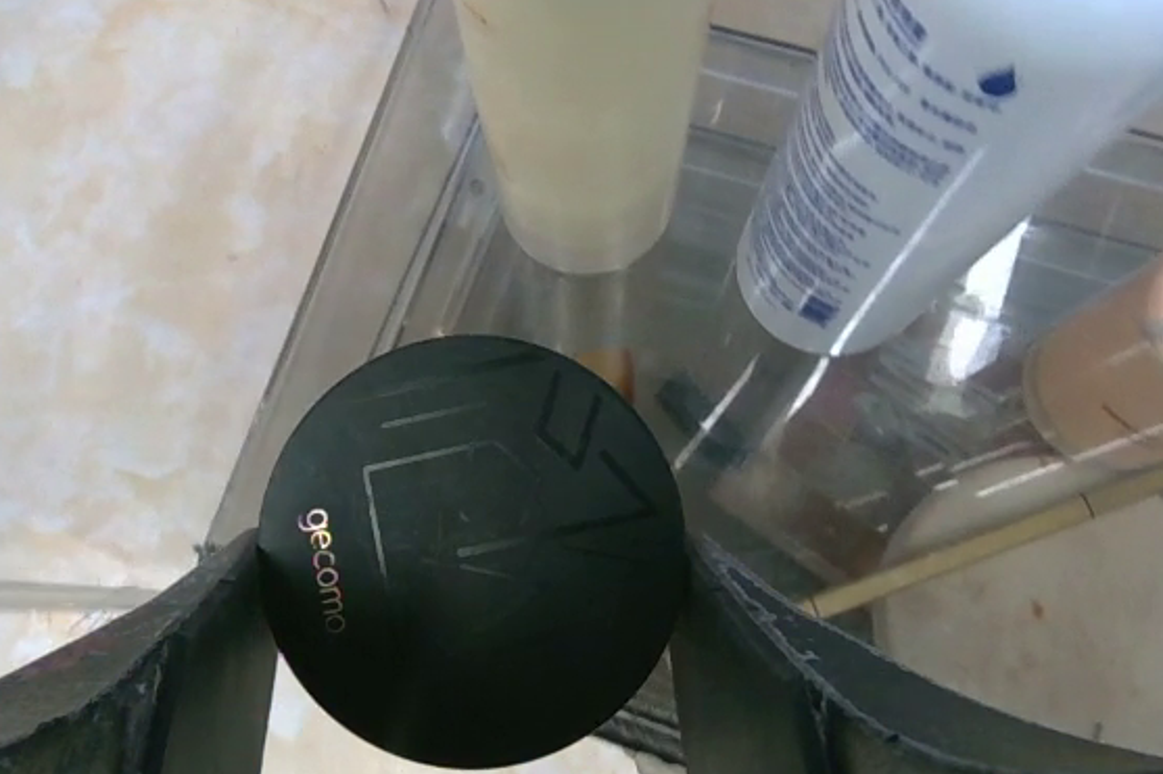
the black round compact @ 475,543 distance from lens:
0.130 meters.
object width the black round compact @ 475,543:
0.060 meters.
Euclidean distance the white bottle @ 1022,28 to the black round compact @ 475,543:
0.091 meters.
